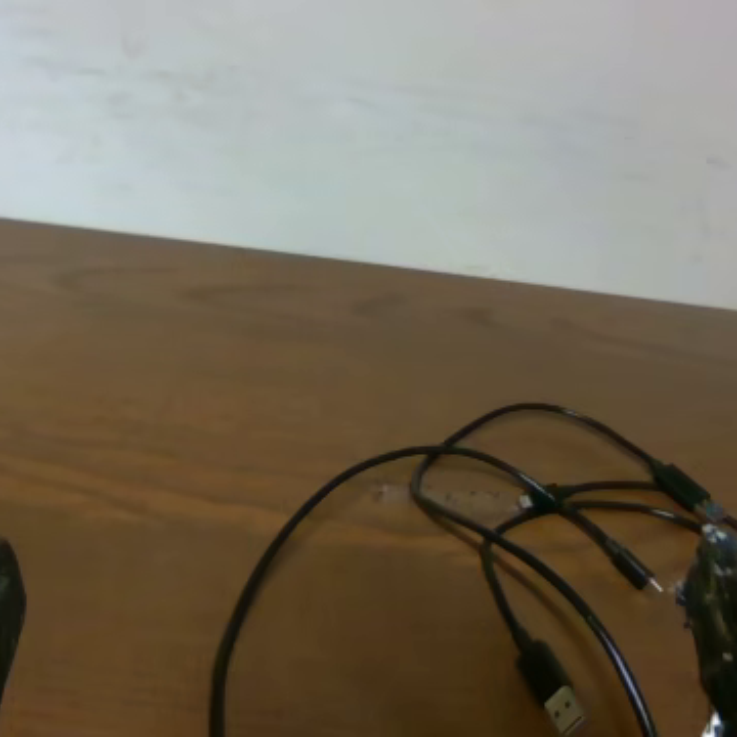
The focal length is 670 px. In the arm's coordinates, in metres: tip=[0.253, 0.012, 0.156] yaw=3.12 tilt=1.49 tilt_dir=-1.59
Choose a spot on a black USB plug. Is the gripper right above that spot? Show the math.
Black USB plug: pixel (539, 664)
Going straight down, the gripper lands: below the picture
Offset right in the picture ~ 0.092 m
Offset up in the picture ~ 0.109 m
Picture right, in the arm's axes = (cos(yaw), sin(yaw)) = (cos(3.12), sin(3.12)) = (-1.000, 0.022)
Picture up, in the arm's axes = (-sin(yaw), cos(yaw)) = (-0.022, -1.000)
Move = offset right * picture right + offset up * picture up = 0.092 * (-1.000, 0.022) + 0.109 * (-0.022, -1.000) = (-0.094, -0.107) m
Target = tip + move = (0.253, 0.012) + (-0.094, -0.107) = (0.159, -0.095) m
Length of the move = sqrt((-0.094)**2 + (-0.107)**2) = 0.142 m
Lined up (within 0.02 m)? 0.142 >= 0.02, so no
